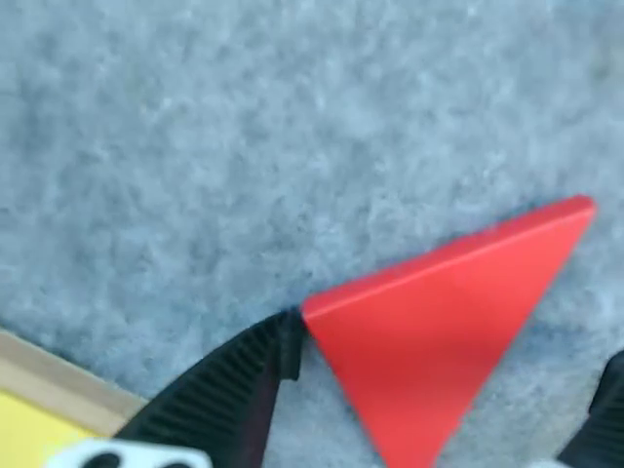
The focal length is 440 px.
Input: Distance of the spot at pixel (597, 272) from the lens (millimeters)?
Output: 104 mm
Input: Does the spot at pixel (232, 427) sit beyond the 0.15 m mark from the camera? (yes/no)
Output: no
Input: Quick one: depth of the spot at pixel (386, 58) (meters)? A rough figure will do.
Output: 0.09 m
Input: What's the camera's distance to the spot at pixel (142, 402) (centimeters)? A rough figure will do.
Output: 13 cm
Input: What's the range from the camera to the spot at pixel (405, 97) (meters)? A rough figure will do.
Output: 0.09 m
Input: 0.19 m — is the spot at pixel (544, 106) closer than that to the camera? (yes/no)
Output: yes
